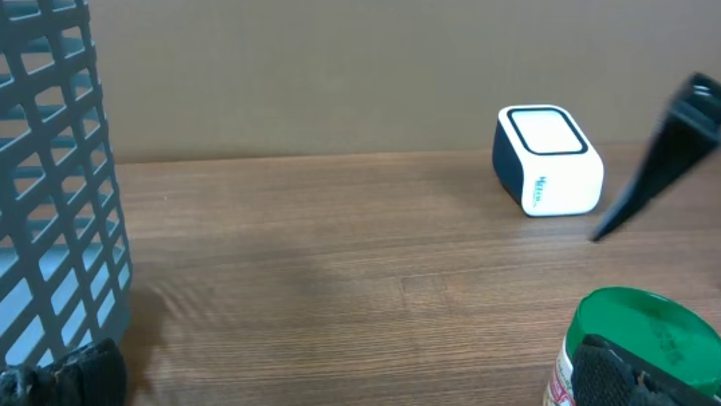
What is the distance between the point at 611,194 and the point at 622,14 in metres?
0.240

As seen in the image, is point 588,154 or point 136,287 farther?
point 588,154

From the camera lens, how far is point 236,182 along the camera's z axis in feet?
1.782

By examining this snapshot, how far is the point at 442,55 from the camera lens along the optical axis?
0.570 meters

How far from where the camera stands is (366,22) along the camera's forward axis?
541 mm

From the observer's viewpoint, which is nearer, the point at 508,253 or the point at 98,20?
the point at 508,253

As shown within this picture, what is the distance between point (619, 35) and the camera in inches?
22.67

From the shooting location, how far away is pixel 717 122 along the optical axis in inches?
7.06

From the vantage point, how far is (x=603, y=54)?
0.587m

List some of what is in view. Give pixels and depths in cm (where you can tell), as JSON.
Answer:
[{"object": "jar lid", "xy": [639, 343]}, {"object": "basket wall", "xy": [14, 194], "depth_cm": 19.1}, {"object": "scanner", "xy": [547, 162], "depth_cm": 45.6}]

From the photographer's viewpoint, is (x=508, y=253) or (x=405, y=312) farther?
(x=508, y=253)

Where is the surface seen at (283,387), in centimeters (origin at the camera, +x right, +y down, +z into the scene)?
(-5.2, 12.4, 28.8)

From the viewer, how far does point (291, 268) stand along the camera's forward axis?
0.397 m

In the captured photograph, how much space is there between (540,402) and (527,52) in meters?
0.454

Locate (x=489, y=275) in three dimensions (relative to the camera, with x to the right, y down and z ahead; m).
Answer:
(0.116, 0.065, 0.391)

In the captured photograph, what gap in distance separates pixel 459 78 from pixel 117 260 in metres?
0.465

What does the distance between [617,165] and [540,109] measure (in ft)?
0.530

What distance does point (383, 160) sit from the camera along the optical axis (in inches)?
23.82
